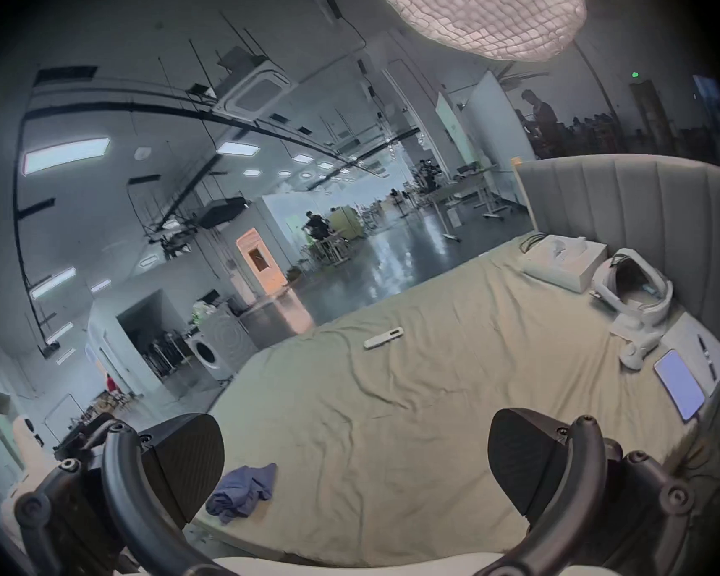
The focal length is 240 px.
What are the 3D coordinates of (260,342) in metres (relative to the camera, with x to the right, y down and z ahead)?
(-1.649, 0.887, 3.654)

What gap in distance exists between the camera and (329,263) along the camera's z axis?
6576 millimetres

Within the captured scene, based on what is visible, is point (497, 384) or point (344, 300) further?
point (344, 300)

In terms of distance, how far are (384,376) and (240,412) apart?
724mm

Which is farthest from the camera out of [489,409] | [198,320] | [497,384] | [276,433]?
[198,320]

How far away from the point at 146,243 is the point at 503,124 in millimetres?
8990

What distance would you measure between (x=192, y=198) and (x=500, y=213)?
8268 millimetres

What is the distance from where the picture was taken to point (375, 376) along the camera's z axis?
0.739 meters

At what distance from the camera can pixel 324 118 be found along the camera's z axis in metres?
6.261

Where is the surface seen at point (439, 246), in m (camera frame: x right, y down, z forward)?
(1.157, -0.616, 3.350)

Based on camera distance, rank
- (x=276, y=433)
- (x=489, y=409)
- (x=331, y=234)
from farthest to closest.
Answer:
1. (x=331, y=234)
2. (x=276, y=433)
3. (x=489, y=409)

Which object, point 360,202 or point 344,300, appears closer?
point 344,300

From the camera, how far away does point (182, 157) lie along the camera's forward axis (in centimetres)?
459.7

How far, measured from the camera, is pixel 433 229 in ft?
14.358

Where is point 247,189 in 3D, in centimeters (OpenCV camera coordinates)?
(-369.7, -330.4, 698.1)

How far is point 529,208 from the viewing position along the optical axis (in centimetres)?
100.2

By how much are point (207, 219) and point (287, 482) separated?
7.674m

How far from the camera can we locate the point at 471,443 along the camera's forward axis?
37.9 centimetres

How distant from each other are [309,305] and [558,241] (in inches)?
153.15

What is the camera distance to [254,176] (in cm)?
689.4

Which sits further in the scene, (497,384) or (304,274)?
(304,274)

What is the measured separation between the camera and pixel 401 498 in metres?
0.334

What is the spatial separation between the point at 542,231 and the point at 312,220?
6313 mm
